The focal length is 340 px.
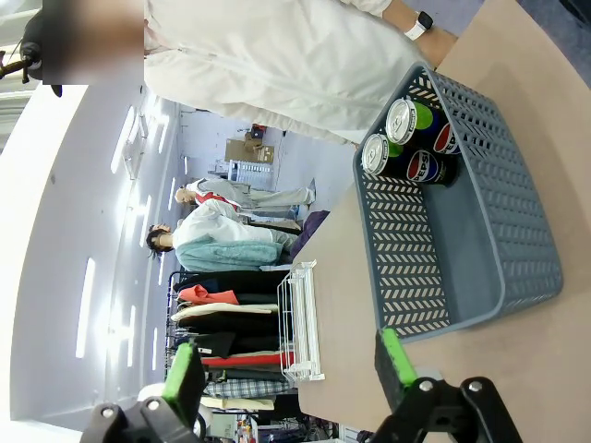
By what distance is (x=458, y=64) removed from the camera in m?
0.457

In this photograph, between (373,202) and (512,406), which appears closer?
(512,406)

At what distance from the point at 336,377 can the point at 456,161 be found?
61.2cm

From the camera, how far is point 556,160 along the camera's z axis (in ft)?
0.975

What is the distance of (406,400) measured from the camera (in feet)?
0.294

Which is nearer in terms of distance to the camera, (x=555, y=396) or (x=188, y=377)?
(x=188, y=377)

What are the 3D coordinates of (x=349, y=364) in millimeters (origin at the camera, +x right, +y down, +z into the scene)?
(140, 314, 753)

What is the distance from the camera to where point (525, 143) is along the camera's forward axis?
0.343 meters

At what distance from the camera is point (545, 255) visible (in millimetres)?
297

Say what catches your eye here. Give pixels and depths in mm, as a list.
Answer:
- basket (407, 267): 489 mm

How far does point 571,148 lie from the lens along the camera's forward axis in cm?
27.5

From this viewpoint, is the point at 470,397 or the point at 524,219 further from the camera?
the point at 524,219

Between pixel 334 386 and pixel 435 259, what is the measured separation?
19.50 inches

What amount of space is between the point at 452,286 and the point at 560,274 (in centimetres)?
18.7

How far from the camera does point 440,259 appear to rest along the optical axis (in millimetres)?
498

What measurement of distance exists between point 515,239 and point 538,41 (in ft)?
0.892

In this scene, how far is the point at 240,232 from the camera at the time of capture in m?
2.107

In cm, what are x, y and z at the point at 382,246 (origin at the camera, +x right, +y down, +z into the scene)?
(13.8, 2.2, 49.1)
